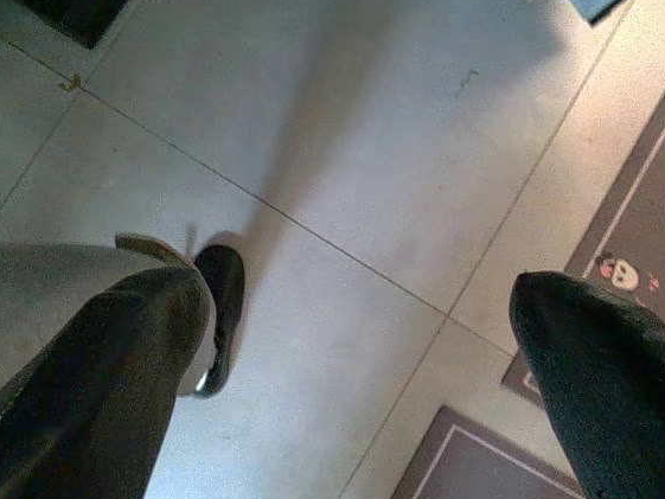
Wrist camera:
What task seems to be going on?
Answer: No clear task is visible; the open gripper is just pointed down at the floor, holding nothing in view.
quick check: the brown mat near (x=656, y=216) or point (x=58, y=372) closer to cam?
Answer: Point (x=58, y=372)
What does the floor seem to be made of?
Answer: Large, pale tiles
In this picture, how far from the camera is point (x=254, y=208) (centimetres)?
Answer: 62.2 cm
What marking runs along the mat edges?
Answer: A thin pale line runs just inside the edges of the mats.
